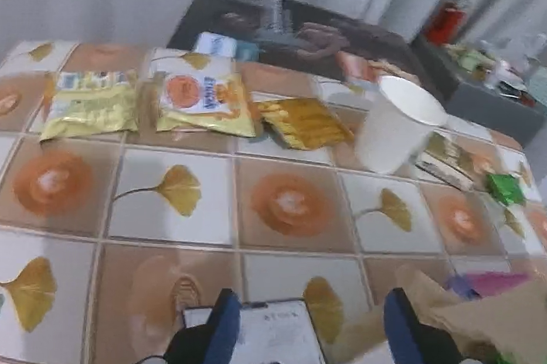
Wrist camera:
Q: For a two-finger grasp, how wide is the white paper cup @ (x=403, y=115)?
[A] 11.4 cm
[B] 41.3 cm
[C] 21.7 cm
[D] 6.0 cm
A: [D] 6.0 cm
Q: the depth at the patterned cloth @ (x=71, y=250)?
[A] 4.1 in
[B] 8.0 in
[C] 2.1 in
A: [B] 8.0 in
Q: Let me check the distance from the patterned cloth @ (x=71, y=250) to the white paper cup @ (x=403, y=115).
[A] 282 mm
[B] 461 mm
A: [A] 282 mm
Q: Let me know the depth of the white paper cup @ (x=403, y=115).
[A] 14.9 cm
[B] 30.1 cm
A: [B] 30.1 cm
